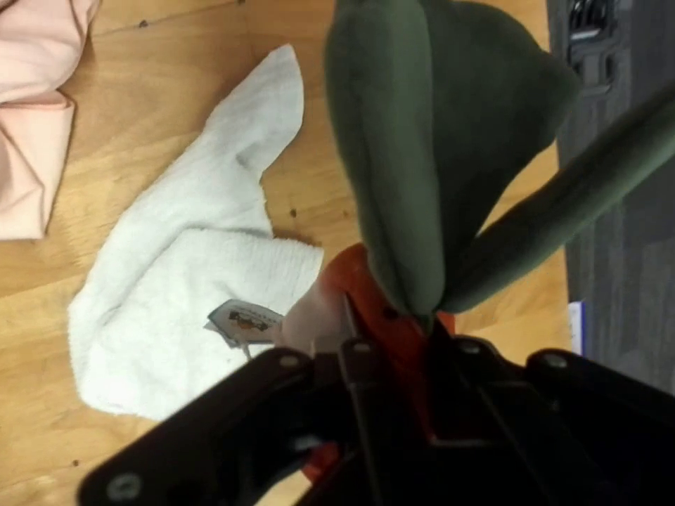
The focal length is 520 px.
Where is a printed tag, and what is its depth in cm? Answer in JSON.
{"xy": [247, 320], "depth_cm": 38.0}
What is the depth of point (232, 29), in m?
0.36
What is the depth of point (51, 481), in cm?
42.3
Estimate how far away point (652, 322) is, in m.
1.69
